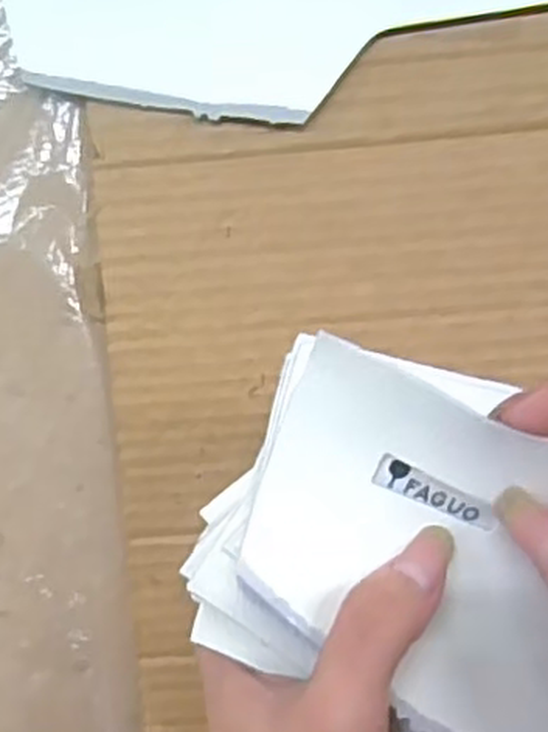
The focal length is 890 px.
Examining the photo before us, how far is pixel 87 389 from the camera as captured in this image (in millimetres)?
301

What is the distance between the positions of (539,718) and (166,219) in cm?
18.7

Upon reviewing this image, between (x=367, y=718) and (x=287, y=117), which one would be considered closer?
(x=367, y=718)

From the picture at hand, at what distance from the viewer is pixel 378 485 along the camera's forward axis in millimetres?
244

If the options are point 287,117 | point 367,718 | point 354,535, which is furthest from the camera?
point 287,117

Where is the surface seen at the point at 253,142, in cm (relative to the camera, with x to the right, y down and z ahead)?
(-0.7, -7.3, 29.5)

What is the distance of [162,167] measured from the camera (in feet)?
0.96

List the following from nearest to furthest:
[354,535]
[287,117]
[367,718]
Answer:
[367,718] → [354,535] → [287,117]

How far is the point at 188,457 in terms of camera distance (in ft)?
0.99

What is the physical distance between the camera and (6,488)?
0.990 feet

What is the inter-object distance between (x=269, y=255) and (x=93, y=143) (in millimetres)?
68

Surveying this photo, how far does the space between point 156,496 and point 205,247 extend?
8.6cm

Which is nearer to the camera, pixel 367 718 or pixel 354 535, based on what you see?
pixel 367 718

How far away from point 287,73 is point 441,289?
8.5 centimetres

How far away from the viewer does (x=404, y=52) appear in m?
0.30

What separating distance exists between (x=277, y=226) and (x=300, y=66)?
5.0 cm

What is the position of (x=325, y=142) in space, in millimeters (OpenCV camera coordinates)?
(16, -72, 297)

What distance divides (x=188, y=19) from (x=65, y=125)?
0.169 ft

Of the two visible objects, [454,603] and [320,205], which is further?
[320,205]

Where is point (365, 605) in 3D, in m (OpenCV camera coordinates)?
(0.023, 0.061, 0.227)

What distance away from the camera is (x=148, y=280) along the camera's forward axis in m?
0.30

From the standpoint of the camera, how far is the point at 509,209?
300 millimetres

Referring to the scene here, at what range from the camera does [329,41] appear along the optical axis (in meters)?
0.29
